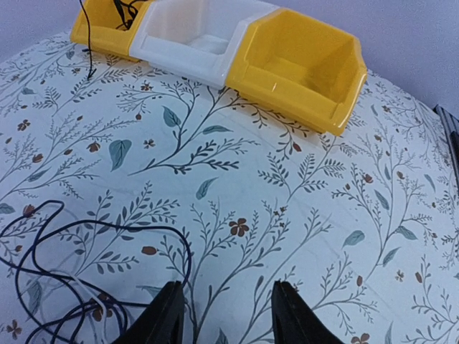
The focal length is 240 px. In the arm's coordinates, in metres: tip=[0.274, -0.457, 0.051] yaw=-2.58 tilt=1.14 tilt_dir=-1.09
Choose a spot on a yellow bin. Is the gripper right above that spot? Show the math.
Yellow bin: at (297, 64)
Where the gripper would land: (214, 305)
Gap right in the image ~ 0.112 m
Gap up in the image ~ 0.315 m
Image right, in the arm's axes = (cos(yaw), sin(yaw)) = (cos(-2.58), sin(-2.58)) = (-0.846, -0.533)
Image up, in the arm's axes = (-sin(yaw), cos(yaw)) = (0.533, -0.846)
Move = gap right * image right + gap up * image up = 0.112 * (-0.846, -0.533) + 0.315 * (0.533, -0.846) = (0.073, -0.326) m
New position = tip + move = (0.274, -0.457) + (0.073, -0.326) = (0.347, -0.783) m
Distance to move = sqrt(0.073**2 + (-0.326)**2) = 0.334 m
Lined up (within 0.02 m)? 0.334 >= 0.02, so no
